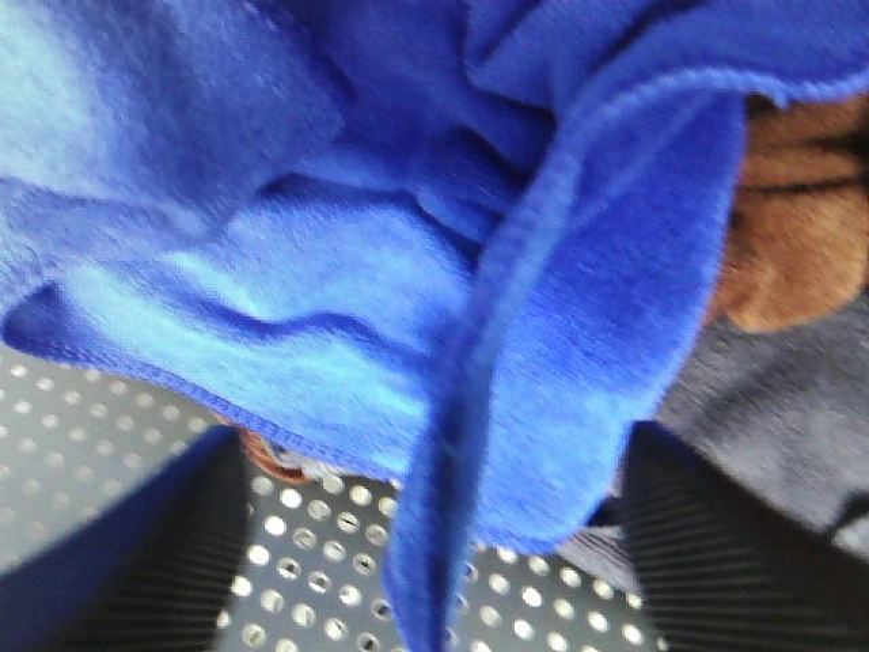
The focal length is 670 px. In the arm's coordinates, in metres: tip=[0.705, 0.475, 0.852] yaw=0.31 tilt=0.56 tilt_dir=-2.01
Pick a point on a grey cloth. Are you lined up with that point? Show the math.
Grey cloth: at (761, 409)
Spot straight below the gripper: (490, 351)
Offset right in the image ≈ 0.058 m
Offset up in the image ≈ -0.015 m
Image right, in the arm's axes = (cos(yaw), sin(yaw)) = (cos(0.31), sin(0.31)) = (0.952, 0.305)
Image up, in the arm's axes = (-sin(yaw), cos(yaw)) = (-0.305, 0.952)
Move = offset right * image right + offset up * image up = 0.058 * (0.952, 0.305) + (-0.015) * (-0.305, 0.952) = (0.060, 0.003) m
Goal = tip + move = (0.705, 0.475) + (0.060, 0.003) = (0.765, 0.478) m
Length of the move = sqrt(0.060^2 + 0.003^2) = 0.060 m
Lined up (within 0.02 m)? 0.060 >= 0.02, so no
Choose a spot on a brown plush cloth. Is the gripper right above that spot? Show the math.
Brown plush cloth: at (794, 231)
Spot straight below the gripper: (490, 351)
Offset right in the image ≈ 0.051 m
Offset up in the image ≈ 0.024 m
Image right, in the arm's axes = (cos(yaw), sin(yaw)) = (cos(0.31), sin(0.31)) = (0.952, 0.305)
Image up, in the arm's axes = (-sin(yaw), cos(yaw)) = (-0.305, 0.952)
Move = offset right * image right + offset up * image up = 0.051 * (0.952, 0.305) + 0.024 * (-0.305, 0.952) = (0.041, 0.038) m
Goal = tip + move = (0.705, 0.475) + (0.041, 0.038) = (0.746, 0.513) m
Length of the move = sqrt(0.041^2 + 0.038^2) = 0.056 m
Lined up (within 0.02 m)? 0.056 >= 0.02, so no
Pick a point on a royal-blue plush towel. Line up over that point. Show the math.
Royal-blue plush towel: at (409, 272)
Spot straight below the gripper: (490, 351)
Offset right in the image ≈ -0.027 m
Offset up in the image ≈ -0.003 m
Image right, in the arm's axes = (cos(yaw), sin(yaw)) = (cos(0.31), sin(0.31)) = (0.952, 0.305)
Image up, in the arm's axes = (-sin(yaw), cos(yaw)) = (-0.305, 0.952)
Move = offset right * image right + offset up * image up = -0.027 * (0.952, 0.305) + (-0.003) * (-0.305, 0.952) = (-0.025, -0.011) m
Goal = tip + move = (0.705, 0.475) + (-0.025, -0.011) = (0.680, 0.464) m
Length of the move = sqrt((-0.025)^2 + (-0.011)^2) = 0.027 m
Lined up already (within 0.02 m)? 0.027 >= 0.02, so no
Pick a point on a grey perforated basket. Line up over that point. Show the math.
Grey perforated basket: at (314, 572)
Spot straight below the gripper: (490, 351)
Offset right in the image ≈ -0.041 m
Offset up in the image ≈ -0.099 m
Image right, in the arm's axes = (cos(yaw), sin(yaw)) = (cos(0.31), sin(0.31)) = (0.952, 0.305)
Image up, in the arm's axes = (-sin(yaw), cos(yaw)) = (-0.305, 0.952)
Move = offset right * image right + offset up * image up = -0.041 * (0.952, 0.305) + (-0.099) * (-0.305, 0.952) = (-0.009, -0.107) m
Goal = tip + move = (0.705, 0.475) + (-0.009, -0.107) = (0.696, 0.368) m
Length of the move = sqrt((-0.009)^2 + (-0.107)^2) = 0.107 m
Lined up already (within 0.02 m)? 0.107 >= 0.02, so no
